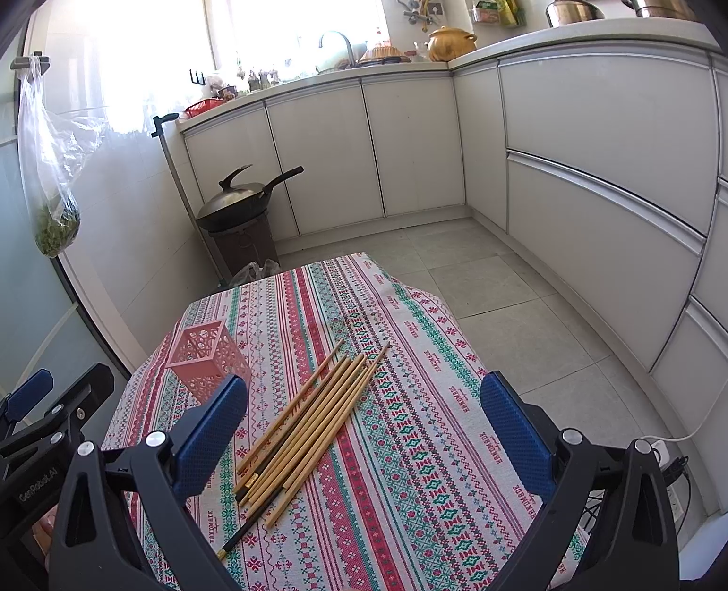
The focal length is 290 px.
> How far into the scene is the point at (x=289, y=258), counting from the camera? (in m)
Roughly 1.323 metres.
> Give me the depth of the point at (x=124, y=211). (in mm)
Roughly 611 millimetres.
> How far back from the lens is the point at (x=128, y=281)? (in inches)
Roughly 24.4 inches.
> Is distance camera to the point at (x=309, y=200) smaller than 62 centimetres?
No.
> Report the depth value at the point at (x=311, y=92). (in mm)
Roughly 958 millimetres.
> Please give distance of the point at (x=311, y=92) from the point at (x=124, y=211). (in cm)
Roughly 83.1 centimetres.
